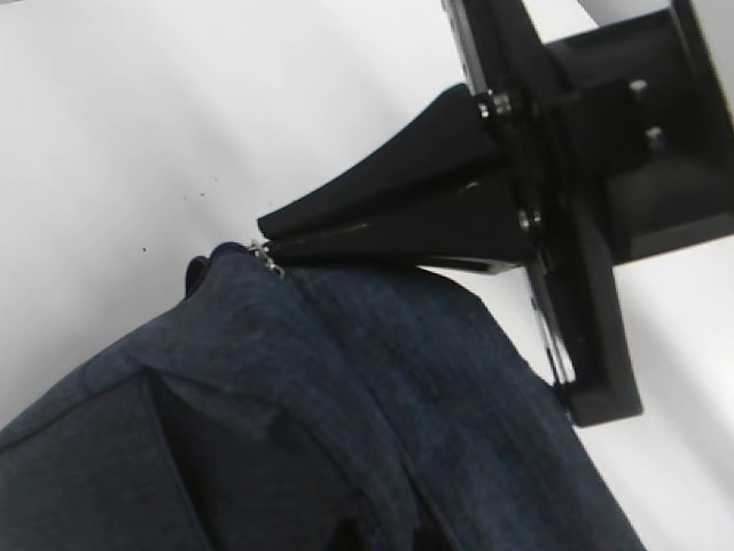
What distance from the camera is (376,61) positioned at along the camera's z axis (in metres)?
0.461

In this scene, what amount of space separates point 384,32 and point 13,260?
1.054 ft

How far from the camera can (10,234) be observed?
1.076 ft

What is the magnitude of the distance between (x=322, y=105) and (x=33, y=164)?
19.8cm

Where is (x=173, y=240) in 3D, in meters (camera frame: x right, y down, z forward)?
(-0.124, -0.010, 0.362)

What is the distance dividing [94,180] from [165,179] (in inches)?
1.64

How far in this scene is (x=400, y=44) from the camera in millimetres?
474

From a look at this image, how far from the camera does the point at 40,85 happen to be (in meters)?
0.356

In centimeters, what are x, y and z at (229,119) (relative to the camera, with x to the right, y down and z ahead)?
(-9.7, -9.7, 39.9)

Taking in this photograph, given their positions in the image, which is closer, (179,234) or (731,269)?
(179,234)

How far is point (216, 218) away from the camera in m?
0.376

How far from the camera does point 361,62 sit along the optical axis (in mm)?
454

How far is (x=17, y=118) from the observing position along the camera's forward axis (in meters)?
0.347

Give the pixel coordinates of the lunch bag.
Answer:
(345, 390)

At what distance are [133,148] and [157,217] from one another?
4.9 centimetres

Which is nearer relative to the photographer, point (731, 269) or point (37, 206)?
point (37, 206)

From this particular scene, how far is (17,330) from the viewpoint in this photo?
319 millimetres
